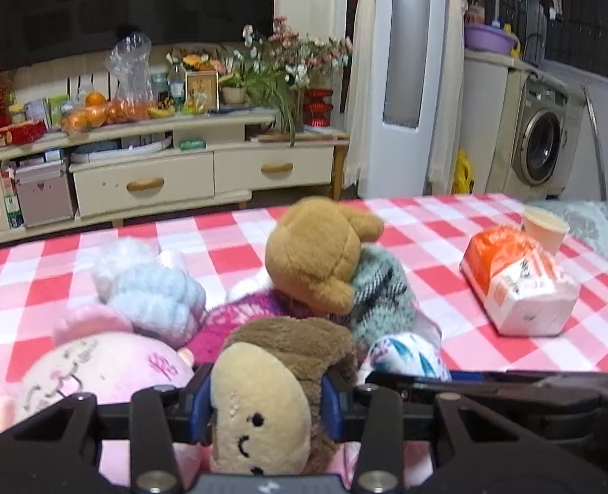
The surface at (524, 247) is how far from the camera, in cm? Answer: roughly 32.9 cm
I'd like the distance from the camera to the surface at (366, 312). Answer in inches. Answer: roughly 9.7 in
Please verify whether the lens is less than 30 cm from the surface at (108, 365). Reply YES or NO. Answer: YES
